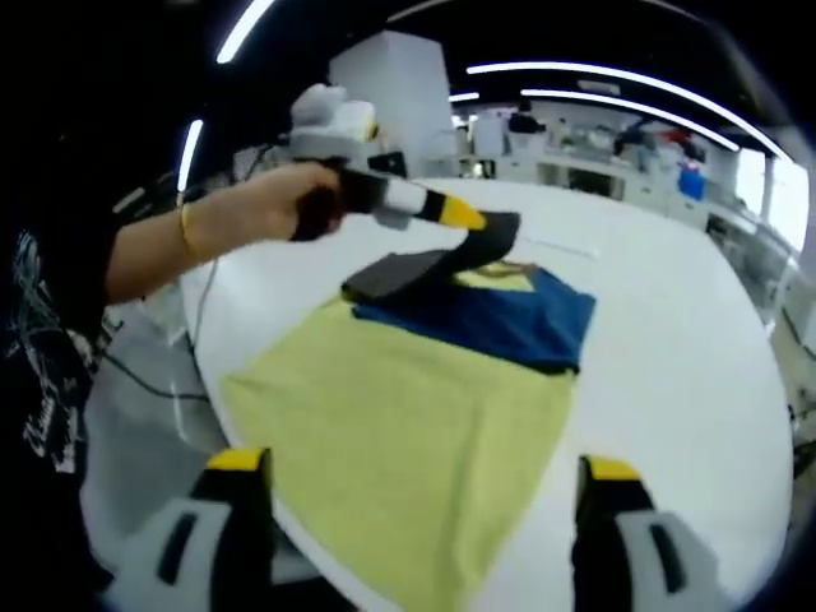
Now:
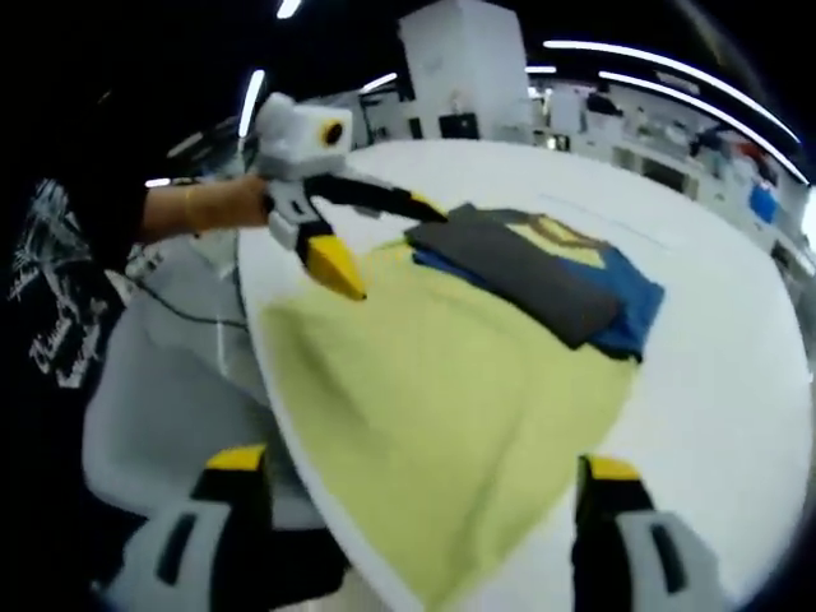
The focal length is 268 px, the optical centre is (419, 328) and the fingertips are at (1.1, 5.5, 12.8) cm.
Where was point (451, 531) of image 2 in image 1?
[431, 554]
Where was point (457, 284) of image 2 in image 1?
[396, 334]
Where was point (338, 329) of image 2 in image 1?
[295, 390]
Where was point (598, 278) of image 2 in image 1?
[528, 301]
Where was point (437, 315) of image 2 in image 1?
[383, 365]
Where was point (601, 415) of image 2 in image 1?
[545, 430]
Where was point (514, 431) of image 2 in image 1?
[468, 460]
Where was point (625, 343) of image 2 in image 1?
[560, 358]
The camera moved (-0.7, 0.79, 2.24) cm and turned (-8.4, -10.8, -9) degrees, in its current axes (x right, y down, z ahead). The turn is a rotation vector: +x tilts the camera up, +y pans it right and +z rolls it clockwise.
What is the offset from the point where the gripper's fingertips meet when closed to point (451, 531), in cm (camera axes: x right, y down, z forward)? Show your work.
Same point in image 1: (431, 554)
Lens distortion: too large to triangulate
Depth by eye ≈ 13.2 cm
Right of the camera ≈ 2.0 cm
Down from the camera ≈ 12.7 cm
From the fingertips = (right, down, depth) - fingertips = (2.0, 12.7, 13.2) - (1.1, 5.5, 12.8) = (0.9, 7.2, 0.4) cm
Between the fingers? no
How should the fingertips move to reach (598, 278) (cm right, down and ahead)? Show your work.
Same point in image 1: (528, 301)
Lens distortion: too large to triangulate
Depth by eye ≈ 26.2 cm
Right of the camera ≈ 21.2 cm
Down from the camera ≈ -6.0 cm
From the fingertips = (right, down, depth) - fingertips = (21.2, -6.0, 26.2) - (1.1, 5.5, 12.8) = (20.1, -11.5, 13.4) cm
Between the fingers? no
